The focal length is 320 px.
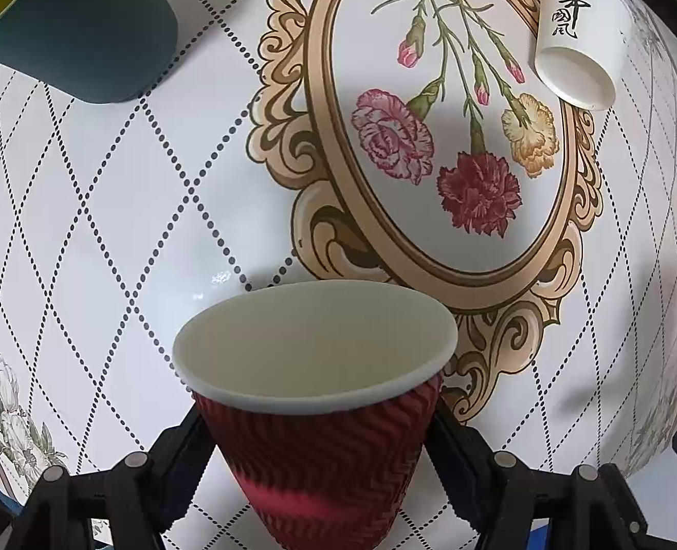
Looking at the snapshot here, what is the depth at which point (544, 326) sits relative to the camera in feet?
0.513

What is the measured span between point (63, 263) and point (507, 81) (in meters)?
0.276

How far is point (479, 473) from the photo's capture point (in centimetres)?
5.9

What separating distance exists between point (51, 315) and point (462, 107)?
0.266 meters

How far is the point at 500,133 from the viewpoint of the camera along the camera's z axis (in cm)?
14.0

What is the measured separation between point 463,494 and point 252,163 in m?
0.148

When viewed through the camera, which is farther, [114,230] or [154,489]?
[114,230]

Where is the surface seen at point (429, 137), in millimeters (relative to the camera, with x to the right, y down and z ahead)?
(45, -67, 138)

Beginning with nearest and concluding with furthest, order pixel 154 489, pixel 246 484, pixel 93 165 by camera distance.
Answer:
1. pixel 154 489
2. pixel 246 484
3. pixel 93 165

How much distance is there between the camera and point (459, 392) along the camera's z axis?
15.6cm

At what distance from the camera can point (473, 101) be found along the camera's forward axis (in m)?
0.136

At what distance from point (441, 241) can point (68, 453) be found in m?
0.300

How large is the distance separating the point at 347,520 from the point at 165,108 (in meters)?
0.191

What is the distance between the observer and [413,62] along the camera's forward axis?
0.132 metres

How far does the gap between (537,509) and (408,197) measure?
13.1cm

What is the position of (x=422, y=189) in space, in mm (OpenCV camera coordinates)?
(40, -41, 142)

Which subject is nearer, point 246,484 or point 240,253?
point 246,484

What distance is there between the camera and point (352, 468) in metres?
0.063

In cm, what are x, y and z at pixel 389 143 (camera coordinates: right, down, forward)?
(2.5, -6.2, 13.8)

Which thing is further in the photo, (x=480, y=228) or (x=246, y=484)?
(x=480, y=228)

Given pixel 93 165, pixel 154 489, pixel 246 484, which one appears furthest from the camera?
pixel 93 165

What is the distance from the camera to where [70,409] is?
5.59 inches

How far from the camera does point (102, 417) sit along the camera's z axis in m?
0.144
